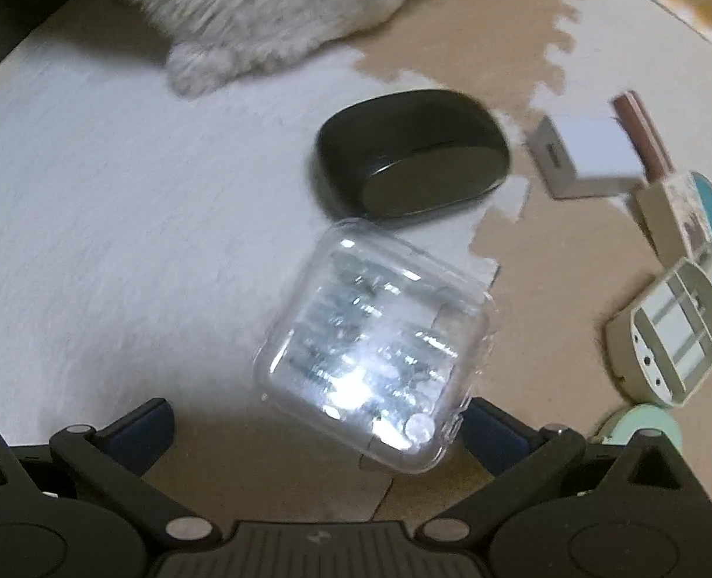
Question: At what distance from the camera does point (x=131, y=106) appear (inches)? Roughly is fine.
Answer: 7 in

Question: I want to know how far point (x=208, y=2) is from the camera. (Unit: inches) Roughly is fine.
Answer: 6 in

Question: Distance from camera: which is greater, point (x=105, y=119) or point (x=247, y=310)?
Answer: point (x=105, y=119)

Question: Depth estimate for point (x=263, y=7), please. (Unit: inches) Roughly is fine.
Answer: 6 in

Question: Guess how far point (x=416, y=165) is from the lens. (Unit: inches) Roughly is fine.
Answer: 6 in

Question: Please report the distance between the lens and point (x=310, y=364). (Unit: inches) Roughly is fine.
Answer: 6 in

